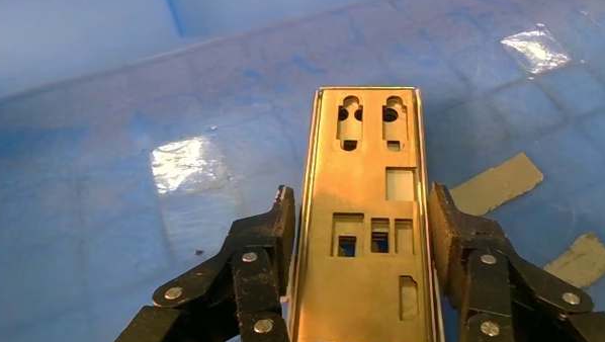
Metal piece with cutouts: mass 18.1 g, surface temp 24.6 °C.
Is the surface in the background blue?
Yes, it's blue.
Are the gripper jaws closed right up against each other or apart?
They're apart, with the metal piece between them.
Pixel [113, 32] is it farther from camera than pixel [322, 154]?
Yes
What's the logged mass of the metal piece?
18.1 g
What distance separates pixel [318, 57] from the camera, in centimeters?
22.8
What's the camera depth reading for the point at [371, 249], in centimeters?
15.0
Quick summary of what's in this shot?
A gold-toned rectangular metal piece with cutouts sits between two black gripper fingers, above a blue surface with pieces of tape on it.
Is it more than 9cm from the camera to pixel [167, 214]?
Yes
